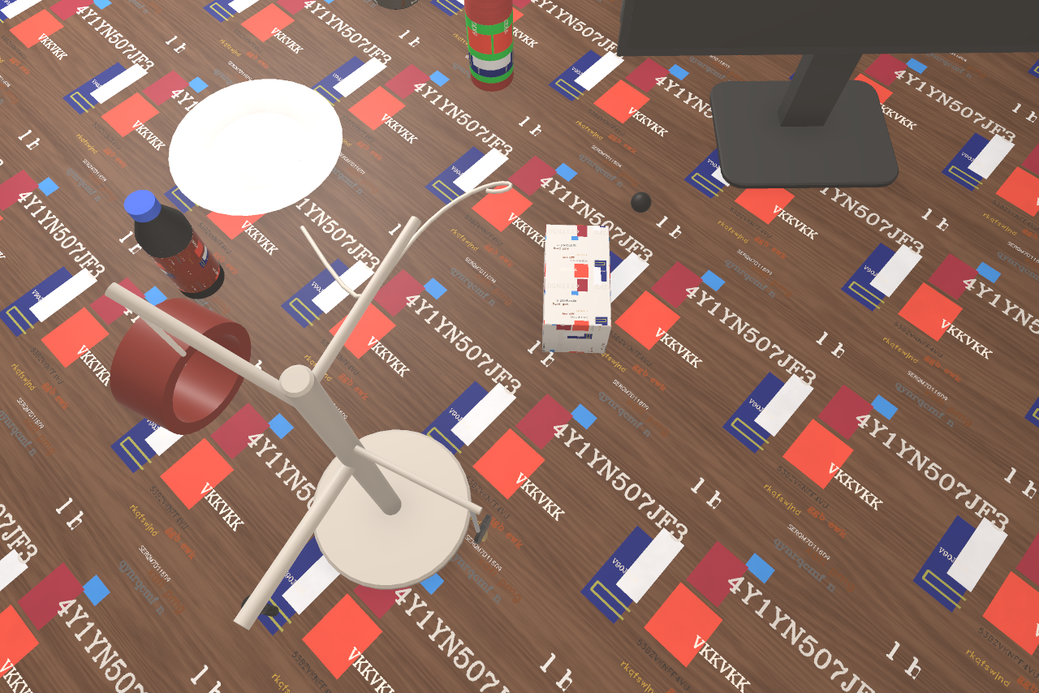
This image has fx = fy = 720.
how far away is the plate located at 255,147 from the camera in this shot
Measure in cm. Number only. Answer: 92.2
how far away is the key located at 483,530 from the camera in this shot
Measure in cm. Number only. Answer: 59.9
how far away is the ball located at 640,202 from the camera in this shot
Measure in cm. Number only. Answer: 86.3
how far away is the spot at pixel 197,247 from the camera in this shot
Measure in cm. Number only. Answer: 77.8
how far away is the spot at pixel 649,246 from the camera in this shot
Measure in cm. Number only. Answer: 86.3
